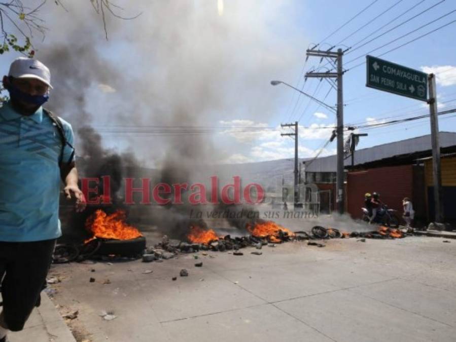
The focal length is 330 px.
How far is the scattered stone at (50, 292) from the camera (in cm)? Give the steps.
Endpoints: (46, 288), (54, 296)
Physical span ≈ 16.0 cm
Apparent span = √((54 - 46)² + (296 - 288)²) = 11 px
Distance from the camera = focal length · physical span / apparent span = 330 · 16.0 / 11 = 480.0 cm
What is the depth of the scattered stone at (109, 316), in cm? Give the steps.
Endpoints: (101, 316), (116, 315)
Physical span ≈ 17.7 cm
Apparent span = √((116 - 101)² + (316 - 315)²) = 15 px
Distance from the camera = focal length · physical span / apparent span = 330 · 17.7 / 15 = 389.4 cm
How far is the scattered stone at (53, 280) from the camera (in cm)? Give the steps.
Endpoints: (46, 280), (60, 280)
Physical span ≈ 20.5 cm
Apparent span = 60 - 46 = 14 px
Distance from the camera = focal length · physical span / apparent span = 330 · 20.5 / 14 = 483.2 cm
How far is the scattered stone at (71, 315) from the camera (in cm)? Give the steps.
Endpoints: (63, 317), (78, 312)
Physical span ≈ 18.1 cm
Apparent span = √((78 - 63)² + (317 - 312)²) = 16 px
Distance from the camera = focal length · physical span / apparent span = 330 · 18.1 / 16 = 373.3 cm
